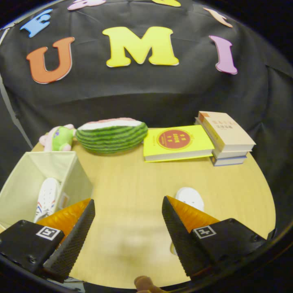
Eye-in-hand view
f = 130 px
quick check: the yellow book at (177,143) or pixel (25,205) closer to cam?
Pixel (25,205).
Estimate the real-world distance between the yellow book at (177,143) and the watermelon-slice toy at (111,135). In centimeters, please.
25.2 cm.
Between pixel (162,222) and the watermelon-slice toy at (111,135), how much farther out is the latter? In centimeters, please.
15.9 cm.
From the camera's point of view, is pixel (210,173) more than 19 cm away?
Yes.
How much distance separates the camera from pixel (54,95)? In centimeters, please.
55.9 cm.
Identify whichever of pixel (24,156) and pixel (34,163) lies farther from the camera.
Pixel (34,163).
